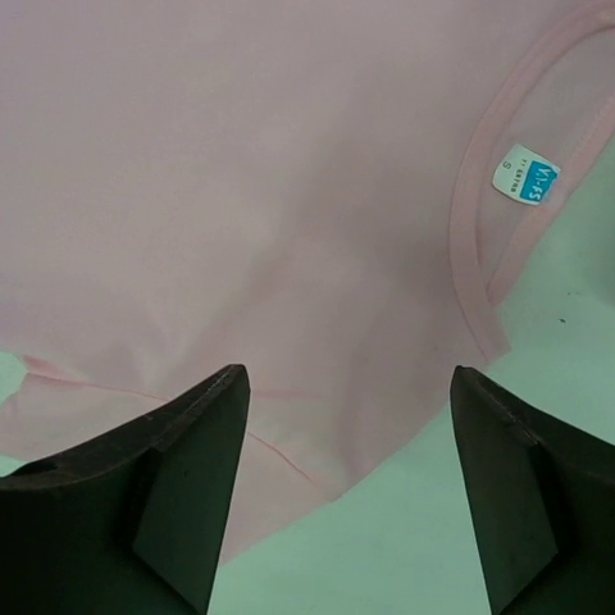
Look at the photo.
(1) To hold on to the part of the pink fabric at <191, 186> with a single half-width crop, which side should I cut away, left or right?
A. left
B. right
Solution: B
(2) Which side of the image, right or left, is farther from the pink fabric at <191, 186>?
A. left
B. right
Solution: B
